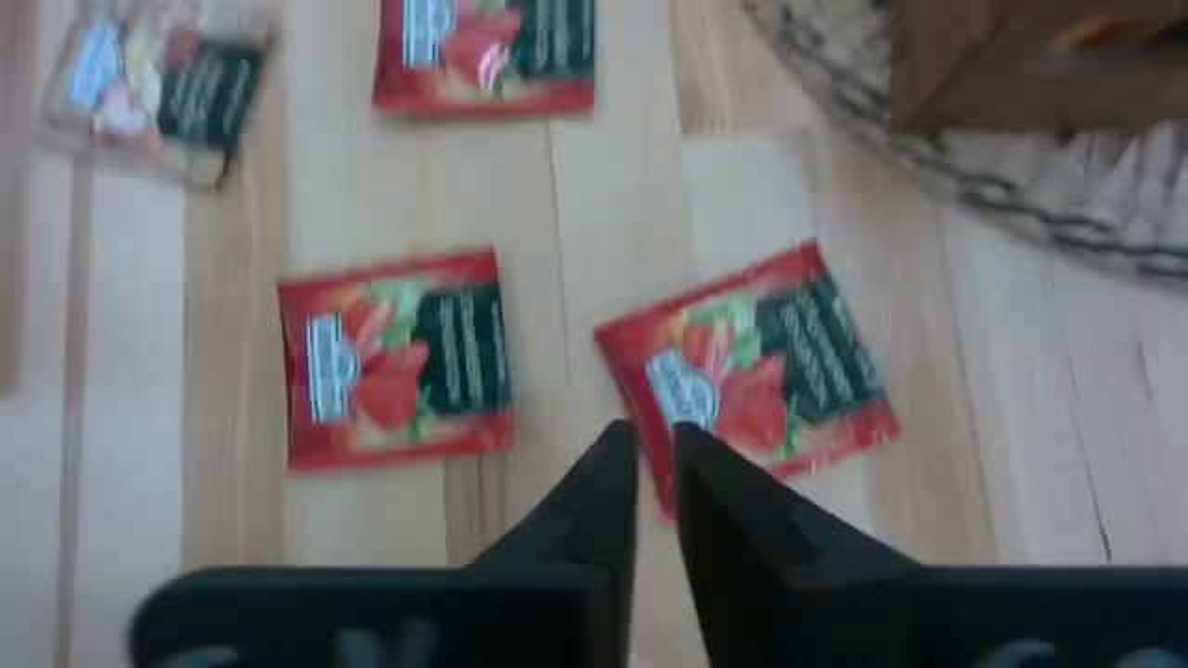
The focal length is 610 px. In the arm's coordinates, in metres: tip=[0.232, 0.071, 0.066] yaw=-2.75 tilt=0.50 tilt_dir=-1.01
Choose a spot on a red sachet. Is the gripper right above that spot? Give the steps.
Red sachet: at (754, 372)
Going straight down, the gripper lands at: (652, 432)
Offset right in the picture ~ 0.032 m
Offset up in the picture ~ 0.019 m
Picture right, in the arm's axes = (cos(yaw), sin(yaw)) = (cos(-2.75), sin(-2.75)) = (-0.924, -0.382)
Picture up, in the arm's axes = (-sin(yaw), cos(yaw)) = (0.382, -0.924)
Move = offset right * picture right + offset up * picture up = 0.032 * (-0.924, -0.382) + 0.019 * (0.382, -0.924) = (-0.022, -0.030) m
Goal = tip + move = (0.232, 0.071) + (-0.022, -0.030) = (0.210, 0.041) m
Length of the move = sqrt((-0.022)**2 + (-0.030)**2) = 0.037 m
Lined up (within 0.02 m)? 0.037 >= 0.02, so no
